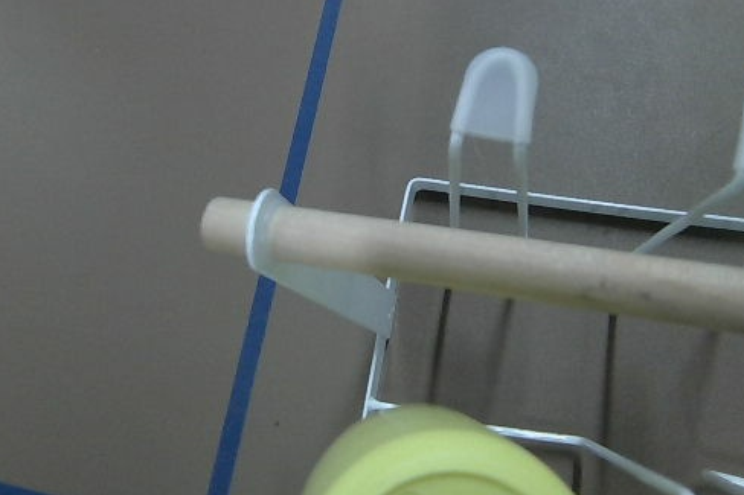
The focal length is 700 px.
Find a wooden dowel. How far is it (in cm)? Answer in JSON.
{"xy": [667, 290], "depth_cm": 14.1}
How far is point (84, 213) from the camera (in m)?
0.381
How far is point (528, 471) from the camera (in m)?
0.131
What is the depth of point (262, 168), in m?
0.367
